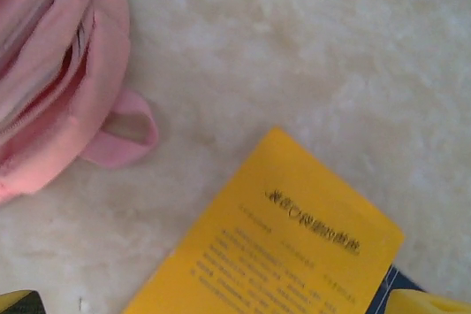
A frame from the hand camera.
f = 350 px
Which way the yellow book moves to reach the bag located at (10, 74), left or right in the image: left.
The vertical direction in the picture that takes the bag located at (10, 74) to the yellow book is down.
